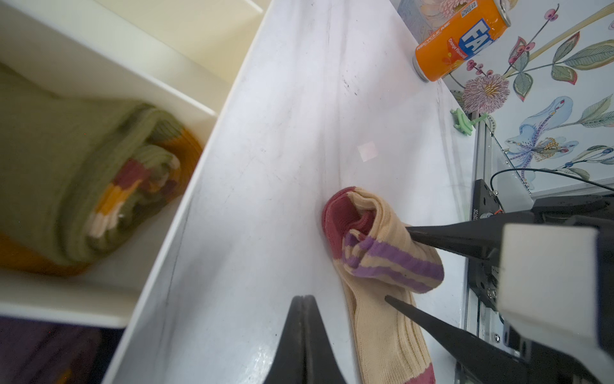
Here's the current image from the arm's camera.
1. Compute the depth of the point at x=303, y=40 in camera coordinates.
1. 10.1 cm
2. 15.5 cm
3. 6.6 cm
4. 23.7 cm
4
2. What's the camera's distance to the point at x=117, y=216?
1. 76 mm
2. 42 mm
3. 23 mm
1
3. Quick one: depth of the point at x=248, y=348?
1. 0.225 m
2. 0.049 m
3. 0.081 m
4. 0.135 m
4
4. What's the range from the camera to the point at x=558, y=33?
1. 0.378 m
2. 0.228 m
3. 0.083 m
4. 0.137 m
1
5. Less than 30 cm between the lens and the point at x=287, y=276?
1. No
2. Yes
2
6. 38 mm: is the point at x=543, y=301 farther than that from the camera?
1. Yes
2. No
1
